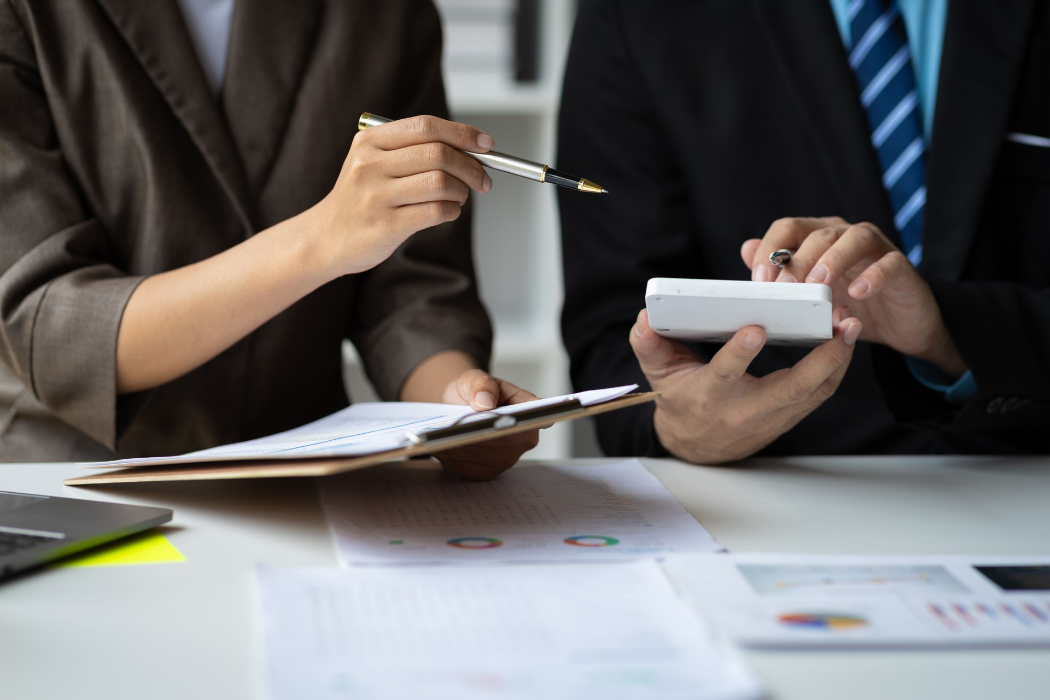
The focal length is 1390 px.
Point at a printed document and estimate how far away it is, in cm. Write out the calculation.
Location: (359, 430)
Endpoints: (82, 464), (636, 384)
Size in pixels = sqrt((636 - 82)^2 + (464 - 384)^2) = 560 px
Physical size: about 29.8 cm
Depth = focal length * physical size / size in pixels = 1390 * 29.8 / 560 = 74.0 cm
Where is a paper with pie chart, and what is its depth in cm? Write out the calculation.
Location: (507, 517)
Endpoints: (328, 513), (722, 548)
Size in pixels = sqrt((722 - 328)^2 + (548 - 513)^2) = 396 px
Physical size: about 20.9 cm
Depth = focal length * physical size / size in pixels = 1390 * 20.9 / 396 = 73.4 cm
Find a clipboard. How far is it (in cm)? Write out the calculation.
Location: (356, 463)
Endpoints: (66, 484), (658, 391)
Size in pixels = sqrt((658 - 66)^2 + (484 - 391)^2) = 599 px
Physical size: about 29.0 cm
Depth = focal length * physical size / size in pixels = 1390 * 29.0 / 599 = 67.3 cm
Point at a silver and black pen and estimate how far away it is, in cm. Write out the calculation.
Location: (508, 163)
Endpoints: (359, 118), (607, 192)
Size in pixels = sqrt((607 - 359)^2 + (192 - 118)^2) = 259 px
Physical size: about 14.5 cm
Depth = focal length * physical size / size in pixels = 1390 * 14.5 / 259 = 77.8 cm
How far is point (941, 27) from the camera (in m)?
1.072
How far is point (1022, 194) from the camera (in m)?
1.056
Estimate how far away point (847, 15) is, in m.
1.092
